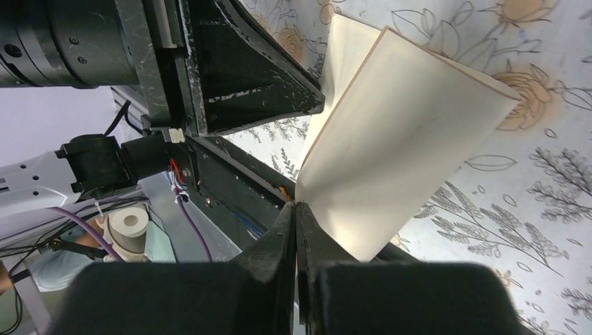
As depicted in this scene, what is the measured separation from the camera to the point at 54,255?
71.9 centimetres

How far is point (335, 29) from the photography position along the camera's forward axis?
0.614 ft

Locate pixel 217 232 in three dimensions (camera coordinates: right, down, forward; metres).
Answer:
(-0.121, 0.100, 0.469)

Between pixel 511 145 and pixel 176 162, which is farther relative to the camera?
pixel 176 162

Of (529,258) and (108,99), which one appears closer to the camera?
(529,258)

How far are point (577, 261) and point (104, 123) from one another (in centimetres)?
83.0

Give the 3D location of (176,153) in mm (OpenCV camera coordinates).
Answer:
(-183, -22, 467)

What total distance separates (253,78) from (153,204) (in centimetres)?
72.0

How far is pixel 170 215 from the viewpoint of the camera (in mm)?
679

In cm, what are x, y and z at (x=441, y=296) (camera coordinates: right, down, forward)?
(1.5, 1.3, 3.1)

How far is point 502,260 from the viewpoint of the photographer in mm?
159

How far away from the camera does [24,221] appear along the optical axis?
0.655 metres

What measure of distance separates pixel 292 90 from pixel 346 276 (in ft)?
0.539

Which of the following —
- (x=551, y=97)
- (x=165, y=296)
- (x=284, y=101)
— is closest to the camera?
(x=165, y=296)

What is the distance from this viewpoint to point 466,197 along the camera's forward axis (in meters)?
0.162

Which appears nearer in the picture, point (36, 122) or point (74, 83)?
point (74, 83)

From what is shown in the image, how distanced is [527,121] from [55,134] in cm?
80.9

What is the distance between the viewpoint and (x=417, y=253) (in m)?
0.200

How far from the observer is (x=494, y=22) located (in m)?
0.127

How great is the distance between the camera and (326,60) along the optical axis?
7.93 inches

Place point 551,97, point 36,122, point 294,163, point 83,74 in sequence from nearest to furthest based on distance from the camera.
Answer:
point 551,97, point 83,74, point 294,163, point 36,122

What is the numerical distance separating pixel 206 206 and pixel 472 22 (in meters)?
0.413

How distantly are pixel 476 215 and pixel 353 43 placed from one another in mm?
120
